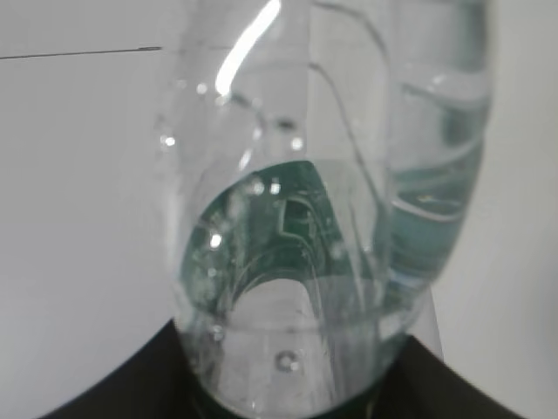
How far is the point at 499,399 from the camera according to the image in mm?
273

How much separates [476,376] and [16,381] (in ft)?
1.16

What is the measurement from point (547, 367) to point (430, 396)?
201 mm

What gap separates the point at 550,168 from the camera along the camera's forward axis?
0.718 feet

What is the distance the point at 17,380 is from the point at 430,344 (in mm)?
340

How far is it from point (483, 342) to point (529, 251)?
85mm

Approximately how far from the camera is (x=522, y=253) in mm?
241

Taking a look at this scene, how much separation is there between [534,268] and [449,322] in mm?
120

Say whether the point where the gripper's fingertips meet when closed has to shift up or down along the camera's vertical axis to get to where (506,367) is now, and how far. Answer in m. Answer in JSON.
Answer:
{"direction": "down", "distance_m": 0.073}

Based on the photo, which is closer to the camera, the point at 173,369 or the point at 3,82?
the point at 173,369

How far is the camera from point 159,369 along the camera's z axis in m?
0.08

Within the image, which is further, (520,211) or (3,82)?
(3,82)

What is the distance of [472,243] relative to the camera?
29.3 cm

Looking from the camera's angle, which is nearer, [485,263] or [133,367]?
[133,367]

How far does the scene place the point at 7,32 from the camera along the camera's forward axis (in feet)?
1.14

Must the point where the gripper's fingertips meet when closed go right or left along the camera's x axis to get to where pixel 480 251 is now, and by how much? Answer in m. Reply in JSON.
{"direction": "right", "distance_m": 0.130}

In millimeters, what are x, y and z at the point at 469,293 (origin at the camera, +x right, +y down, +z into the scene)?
(133, 69, 302)

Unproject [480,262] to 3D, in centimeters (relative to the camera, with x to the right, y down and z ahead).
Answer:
(13.3, 4.4, 28.4)

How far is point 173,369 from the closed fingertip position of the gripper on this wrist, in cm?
4.7

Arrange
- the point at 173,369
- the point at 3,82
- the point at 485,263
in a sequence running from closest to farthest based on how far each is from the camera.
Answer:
1. the point at 173,369
2. the point at 485,263
3. the point at 3,82

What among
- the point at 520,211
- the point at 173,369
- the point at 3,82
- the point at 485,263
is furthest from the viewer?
the point at 3,82

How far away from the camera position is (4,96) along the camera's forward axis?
1.136ft

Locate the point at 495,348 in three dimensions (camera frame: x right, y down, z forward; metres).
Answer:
(0.137, 0.097, 0.274)

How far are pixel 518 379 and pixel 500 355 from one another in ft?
0.06

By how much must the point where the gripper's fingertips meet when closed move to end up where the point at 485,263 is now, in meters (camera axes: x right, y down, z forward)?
(0.131, 0.012, 0.159)

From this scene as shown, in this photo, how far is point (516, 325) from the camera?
25.0 cm

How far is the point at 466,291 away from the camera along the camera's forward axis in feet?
1.00
